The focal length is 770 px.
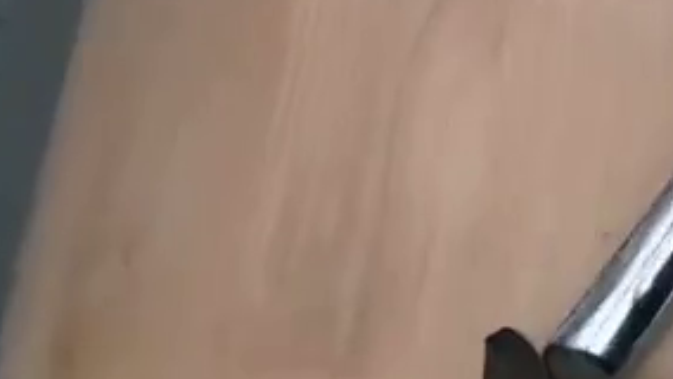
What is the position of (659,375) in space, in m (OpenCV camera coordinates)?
(0.041, 0.024, 0.092)

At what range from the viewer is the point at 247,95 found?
14.2cm

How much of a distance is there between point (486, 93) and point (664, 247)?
0.120 feet

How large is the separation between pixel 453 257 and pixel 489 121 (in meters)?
0.02

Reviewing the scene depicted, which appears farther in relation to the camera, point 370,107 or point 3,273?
point 3,273

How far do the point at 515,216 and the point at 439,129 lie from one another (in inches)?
0.76

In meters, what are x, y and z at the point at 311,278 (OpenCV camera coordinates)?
(-0.003, 0.014, 0.122)

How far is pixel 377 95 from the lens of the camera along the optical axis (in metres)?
0.13

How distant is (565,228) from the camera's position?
0.10 meters

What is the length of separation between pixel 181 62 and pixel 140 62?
0.041 feet

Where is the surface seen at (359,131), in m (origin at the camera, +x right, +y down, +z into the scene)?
(0.004, -0.009, 0.126)

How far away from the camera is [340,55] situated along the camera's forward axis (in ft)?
0.43

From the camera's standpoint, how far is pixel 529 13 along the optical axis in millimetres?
115

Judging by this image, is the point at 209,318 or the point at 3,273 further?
the point at 3,273

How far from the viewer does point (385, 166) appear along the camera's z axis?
121 millimetres

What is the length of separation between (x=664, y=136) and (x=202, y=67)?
90 millimetres

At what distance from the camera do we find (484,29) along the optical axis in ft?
0.39

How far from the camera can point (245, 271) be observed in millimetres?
131

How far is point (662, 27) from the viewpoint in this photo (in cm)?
10.3

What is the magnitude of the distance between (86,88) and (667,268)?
5.15 inches
